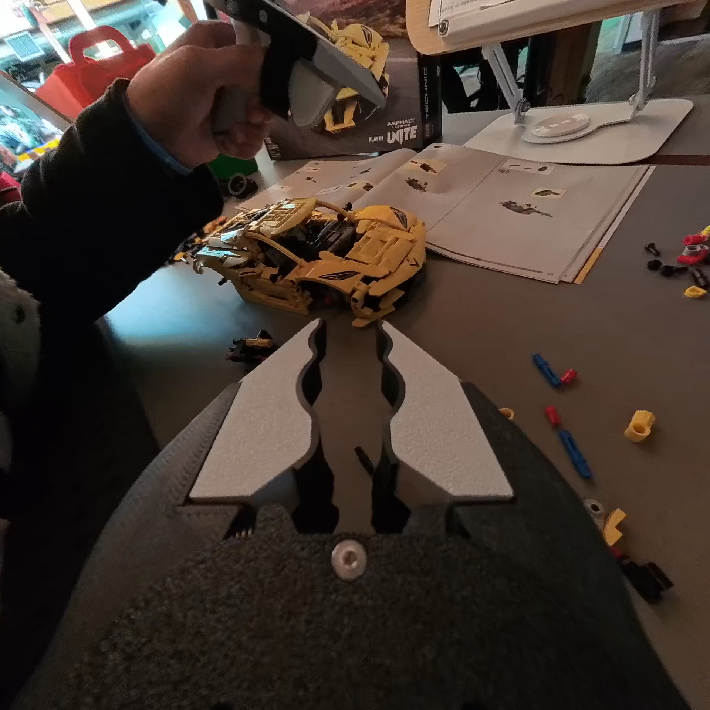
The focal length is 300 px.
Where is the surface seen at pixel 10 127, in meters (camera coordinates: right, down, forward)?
(-3.345, -2.204, 2.889)

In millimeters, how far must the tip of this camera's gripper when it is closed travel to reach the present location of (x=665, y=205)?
303

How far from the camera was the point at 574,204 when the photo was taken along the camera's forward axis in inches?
11.19

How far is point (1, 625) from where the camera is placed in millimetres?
157

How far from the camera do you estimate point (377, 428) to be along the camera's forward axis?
0.193 metres

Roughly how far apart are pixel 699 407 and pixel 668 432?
0.023 metres

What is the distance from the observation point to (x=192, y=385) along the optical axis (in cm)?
26.9

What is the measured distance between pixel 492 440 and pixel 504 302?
187mm

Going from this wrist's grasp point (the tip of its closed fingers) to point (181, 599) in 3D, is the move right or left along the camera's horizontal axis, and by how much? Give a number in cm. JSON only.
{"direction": "left", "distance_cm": 2.5}

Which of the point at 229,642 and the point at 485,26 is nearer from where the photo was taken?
the point at 229,642

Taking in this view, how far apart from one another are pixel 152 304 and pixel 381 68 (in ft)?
1.525

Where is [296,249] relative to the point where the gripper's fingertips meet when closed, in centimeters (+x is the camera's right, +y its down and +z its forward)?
(-5.7, -9.0, 14.4)

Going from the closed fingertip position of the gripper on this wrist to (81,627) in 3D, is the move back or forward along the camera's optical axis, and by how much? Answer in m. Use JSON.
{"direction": "back", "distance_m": 0.107}

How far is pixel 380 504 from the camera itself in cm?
16.3

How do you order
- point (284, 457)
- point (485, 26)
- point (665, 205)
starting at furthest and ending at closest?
point (485, 26) > point (665, 205) > point (284, 457)

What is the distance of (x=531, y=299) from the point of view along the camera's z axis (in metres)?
0.226

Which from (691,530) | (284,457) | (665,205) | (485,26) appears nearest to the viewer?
(284,457)

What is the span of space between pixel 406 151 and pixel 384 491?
0.465 metres

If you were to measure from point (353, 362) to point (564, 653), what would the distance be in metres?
0.199

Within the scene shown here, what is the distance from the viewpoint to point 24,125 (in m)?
2.817

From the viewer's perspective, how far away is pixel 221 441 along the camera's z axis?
0.075 meters

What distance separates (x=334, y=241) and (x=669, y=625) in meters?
0.300

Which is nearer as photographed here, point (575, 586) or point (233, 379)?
point (575, 586)

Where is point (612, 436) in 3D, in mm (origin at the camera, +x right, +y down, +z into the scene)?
(133, 42, 154)

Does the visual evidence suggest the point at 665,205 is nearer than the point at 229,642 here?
No

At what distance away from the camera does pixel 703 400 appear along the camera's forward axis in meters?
0.154

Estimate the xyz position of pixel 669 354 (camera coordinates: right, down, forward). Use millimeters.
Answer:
(182, 0, 173)
